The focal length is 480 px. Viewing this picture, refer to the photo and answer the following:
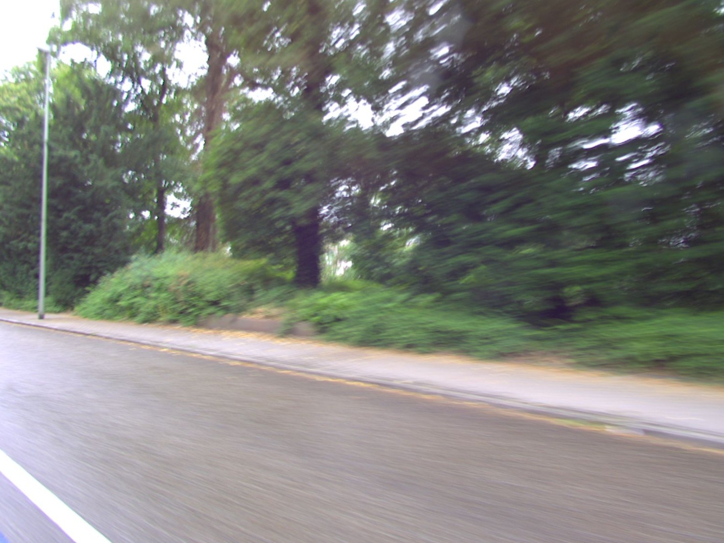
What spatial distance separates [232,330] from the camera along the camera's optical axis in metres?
13.0

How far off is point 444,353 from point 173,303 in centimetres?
973

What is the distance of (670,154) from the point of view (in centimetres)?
666

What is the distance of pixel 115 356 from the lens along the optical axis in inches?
392

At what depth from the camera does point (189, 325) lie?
47.4 ft

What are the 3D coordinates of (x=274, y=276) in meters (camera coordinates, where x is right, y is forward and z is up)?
(-2.91, 15.98, -0.17)

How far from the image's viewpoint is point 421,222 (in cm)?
1008

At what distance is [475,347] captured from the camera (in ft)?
27.5

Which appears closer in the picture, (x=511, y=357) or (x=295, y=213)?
(x=511, y=357)

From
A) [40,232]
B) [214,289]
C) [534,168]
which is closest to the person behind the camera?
[534,168]

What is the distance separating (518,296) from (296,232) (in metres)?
7.10

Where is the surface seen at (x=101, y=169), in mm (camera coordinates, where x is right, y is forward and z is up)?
(-10605, 19480, 4019)

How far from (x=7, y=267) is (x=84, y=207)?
8978mm

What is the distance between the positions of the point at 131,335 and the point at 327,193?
676 cm

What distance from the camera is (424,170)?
29.7ft

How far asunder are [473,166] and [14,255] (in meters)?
25.5

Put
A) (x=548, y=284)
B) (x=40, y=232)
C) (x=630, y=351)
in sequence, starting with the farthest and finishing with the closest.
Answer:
1. (x=40, y=232)
2. (x=548, y=284)
3. (x=630, y=351)

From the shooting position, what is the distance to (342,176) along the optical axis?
10390mm

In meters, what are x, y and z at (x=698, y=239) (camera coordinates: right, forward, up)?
(4.72, 6.89, 0.44)

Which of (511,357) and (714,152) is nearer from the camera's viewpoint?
(714,152)

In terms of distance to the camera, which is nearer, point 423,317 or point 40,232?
point 423,317

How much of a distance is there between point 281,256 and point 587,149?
27.8 ft

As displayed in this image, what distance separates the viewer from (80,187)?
2045 centimetres
